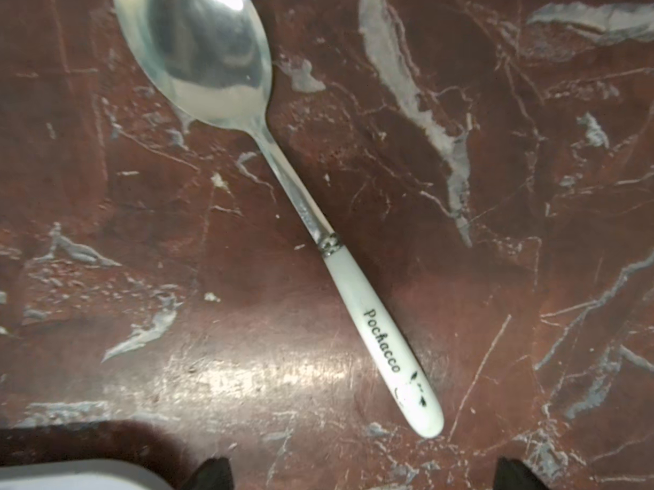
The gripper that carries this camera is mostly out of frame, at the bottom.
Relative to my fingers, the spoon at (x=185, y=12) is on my left.
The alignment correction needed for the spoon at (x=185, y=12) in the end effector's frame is 50 mm left and 103 mm up.
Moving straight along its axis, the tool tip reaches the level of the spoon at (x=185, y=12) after 56 mm.
